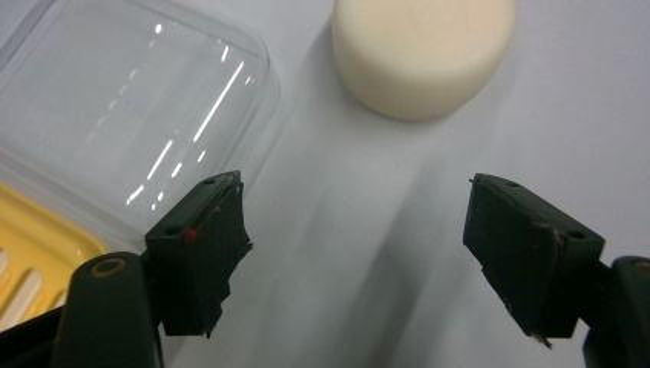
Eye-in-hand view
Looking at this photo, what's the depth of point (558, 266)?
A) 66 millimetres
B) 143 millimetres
A
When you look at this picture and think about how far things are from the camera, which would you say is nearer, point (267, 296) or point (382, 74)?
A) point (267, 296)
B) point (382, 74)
B
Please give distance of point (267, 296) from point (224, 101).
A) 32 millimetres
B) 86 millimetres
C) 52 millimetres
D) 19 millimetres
B
